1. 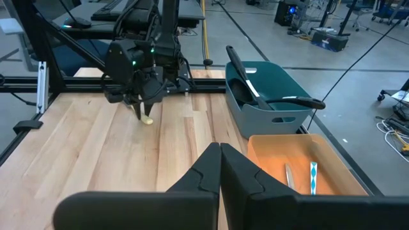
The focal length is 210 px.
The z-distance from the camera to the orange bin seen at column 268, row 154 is fifty-one centimetres.
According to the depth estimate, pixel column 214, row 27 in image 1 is four hundred fifty centimetres from the camera.
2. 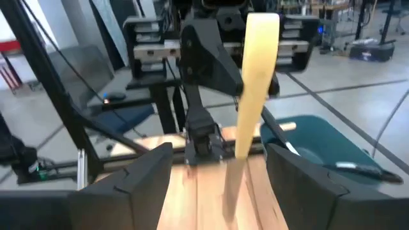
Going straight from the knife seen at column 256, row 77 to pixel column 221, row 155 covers fifty-five centimetres.
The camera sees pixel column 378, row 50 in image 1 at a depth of three hundred ninety-one centimetres.
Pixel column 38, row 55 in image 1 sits fifty-nine centimetres from the camera.
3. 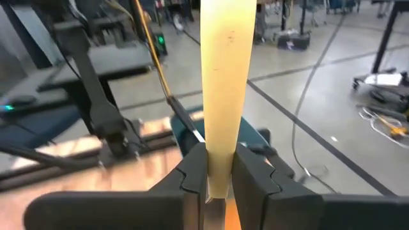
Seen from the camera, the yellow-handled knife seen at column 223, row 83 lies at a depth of eight centimetres.
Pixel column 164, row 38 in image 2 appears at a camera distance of nineteen centimetres.
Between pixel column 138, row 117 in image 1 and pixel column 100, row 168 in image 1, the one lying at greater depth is pixel column 138, row 117 in image 1.
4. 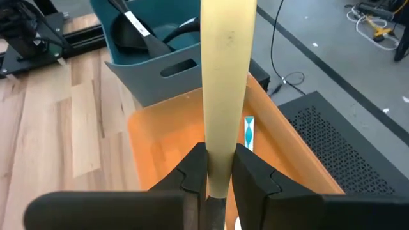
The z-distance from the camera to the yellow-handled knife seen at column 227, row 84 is eight centimetres.
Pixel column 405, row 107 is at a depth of one hundred twenty-six centimetres.
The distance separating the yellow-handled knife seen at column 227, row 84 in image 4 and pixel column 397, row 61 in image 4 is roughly two hundred two centimetres.
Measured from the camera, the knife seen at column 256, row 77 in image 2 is thirteen centimetres away.
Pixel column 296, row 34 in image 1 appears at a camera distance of four hundred forty-six centimetres.
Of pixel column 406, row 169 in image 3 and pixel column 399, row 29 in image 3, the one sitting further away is pixel column 399, row 29 in image 3.
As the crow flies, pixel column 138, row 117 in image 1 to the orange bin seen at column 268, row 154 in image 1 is thirty-six centimetres.
